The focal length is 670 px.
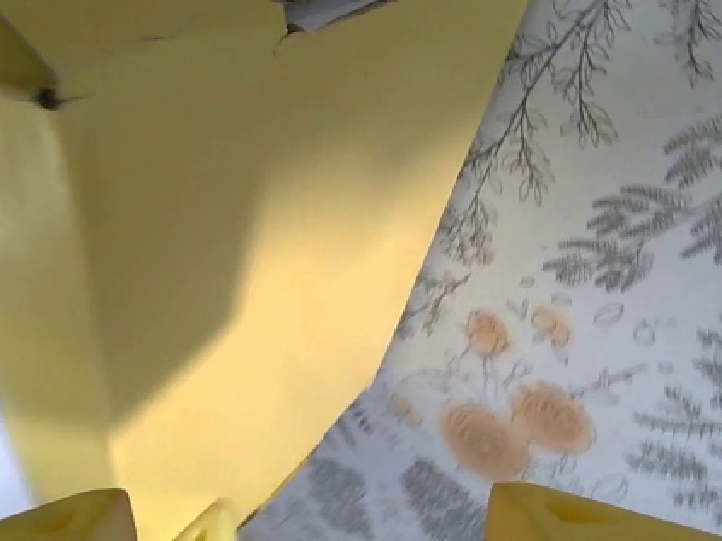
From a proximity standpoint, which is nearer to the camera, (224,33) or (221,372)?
(224,33)

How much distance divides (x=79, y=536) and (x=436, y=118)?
13.1 centimetres

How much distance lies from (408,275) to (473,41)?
0.093 metres

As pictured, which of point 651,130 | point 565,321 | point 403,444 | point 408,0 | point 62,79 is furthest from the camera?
point 403,444

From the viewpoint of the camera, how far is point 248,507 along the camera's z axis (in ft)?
0.758

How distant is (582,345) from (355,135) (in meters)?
0.118

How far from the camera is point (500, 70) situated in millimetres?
191

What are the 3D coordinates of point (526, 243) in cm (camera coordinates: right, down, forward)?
(5.2, -0.9, 21.5)

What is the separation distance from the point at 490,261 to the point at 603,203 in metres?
0.047

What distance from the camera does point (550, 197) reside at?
0.202m

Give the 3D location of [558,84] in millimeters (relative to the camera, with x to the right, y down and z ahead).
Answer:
(53, -50, 184)

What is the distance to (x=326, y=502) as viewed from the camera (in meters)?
0.402

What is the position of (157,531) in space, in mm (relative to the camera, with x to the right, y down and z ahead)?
(-55, 71, 177)

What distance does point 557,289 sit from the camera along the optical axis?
0.711 ft

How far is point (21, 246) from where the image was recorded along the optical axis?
3.87 inches

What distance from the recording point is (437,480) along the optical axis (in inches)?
12.28

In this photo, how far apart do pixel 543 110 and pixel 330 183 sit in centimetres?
7.7

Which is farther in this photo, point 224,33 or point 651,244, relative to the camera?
point 651,244

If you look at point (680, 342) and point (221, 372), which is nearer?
point (221, 372)

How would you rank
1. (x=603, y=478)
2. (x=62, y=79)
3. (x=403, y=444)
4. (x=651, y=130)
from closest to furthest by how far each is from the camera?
(x=62, y=79)
(x=651, y=130)
(x=603, y=478)
(x=403, y=444)

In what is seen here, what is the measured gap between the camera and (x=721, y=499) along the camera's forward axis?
0.214m

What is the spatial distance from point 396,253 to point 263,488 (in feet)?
0.317

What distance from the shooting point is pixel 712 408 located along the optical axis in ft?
0.658
